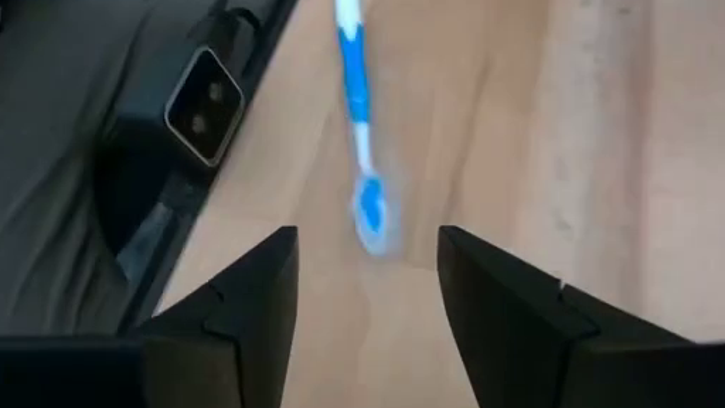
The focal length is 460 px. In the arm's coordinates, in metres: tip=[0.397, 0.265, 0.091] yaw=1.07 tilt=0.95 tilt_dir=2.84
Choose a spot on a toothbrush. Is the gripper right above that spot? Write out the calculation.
Toothbrush: pixel (370, 204)
Spot straight below the gripper: (404, 320)
Gap right in the image: about -0.010 m
Gap up in the image: about 0.047 m
Image right, in the arm's axes = (cos(yaw), sin(yaw)) = (cos(1.07), sin(1.07)) = (0.480, 0.877)
Image up, in the arm's axes = (-sin(yaw), cos(yaw)) = (-0.877, 0.480)
Move = gap right * image right + gap up * image up = -0.010 * (0.480, 0.877) + 0.047 * (-0.877, 0.480) = (-0.046, 0.014) m
Goal = tip + move = (0.397, 0.265) + (-0.046, 0.014) = (0.351, 0.279) m
Length of the move = sqrt((-0.046)^2 + 0.014^2) = 0.048 m
Lined up (within 0.02 m)? 0.048 >= 0.02, so no
